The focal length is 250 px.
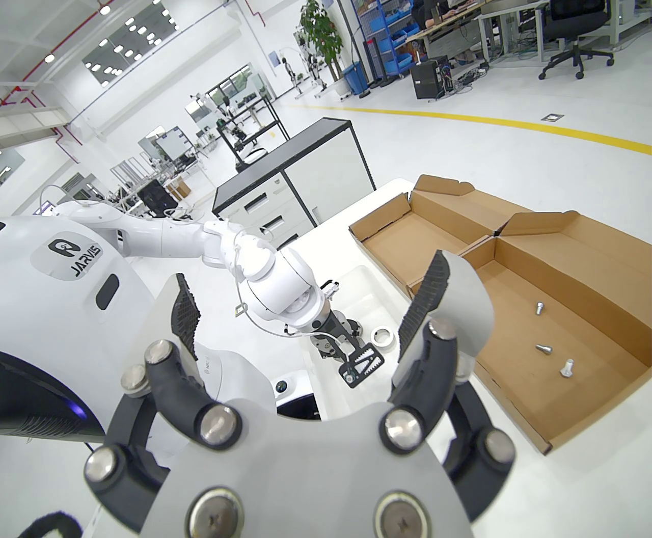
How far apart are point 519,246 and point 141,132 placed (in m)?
7.133

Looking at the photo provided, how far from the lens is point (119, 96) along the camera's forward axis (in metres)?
5.000

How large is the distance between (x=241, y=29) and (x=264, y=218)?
584.1cm

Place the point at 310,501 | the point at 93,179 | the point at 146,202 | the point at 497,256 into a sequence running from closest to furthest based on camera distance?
the point at 310,501 → the point at 497,256 → the point at 146,202 → the point at 93,179

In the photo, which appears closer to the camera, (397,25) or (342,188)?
(342,188)

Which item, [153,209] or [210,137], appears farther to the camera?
[210,137]

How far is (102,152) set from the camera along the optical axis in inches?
213.41

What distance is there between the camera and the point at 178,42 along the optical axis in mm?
4731

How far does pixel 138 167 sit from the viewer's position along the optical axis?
533.7 centimetres

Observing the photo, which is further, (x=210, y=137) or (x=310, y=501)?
(x=210, y=137)

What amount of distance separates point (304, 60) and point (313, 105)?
854 mm

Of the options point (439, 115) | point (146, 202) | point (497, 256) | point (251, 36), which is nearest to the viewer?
point (497, 256)

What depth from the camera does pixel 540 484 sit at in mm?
279

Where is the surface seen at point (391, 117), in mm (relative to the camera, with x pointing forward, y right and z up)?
(3533, 1136, 2093)

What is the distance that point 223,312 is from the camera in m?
2.188

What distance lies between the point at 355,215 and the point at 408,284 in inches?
18.36

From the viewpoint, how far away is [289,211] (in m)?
1.192

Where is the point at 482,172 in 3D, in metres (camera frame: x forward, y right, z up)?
(1.838, 1.310, 0.677)

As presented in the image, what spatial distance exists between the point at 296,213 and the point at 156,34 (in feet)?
21.028

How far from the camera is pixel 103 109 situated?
505.7cm

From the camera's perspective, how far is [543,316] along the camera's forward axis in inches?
16.23

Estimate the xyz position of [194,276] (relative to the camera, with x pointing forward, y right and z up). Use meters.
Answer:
(3.007, -1.477, -0.205)

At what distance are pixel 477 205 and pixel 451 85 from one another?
142.73 inches
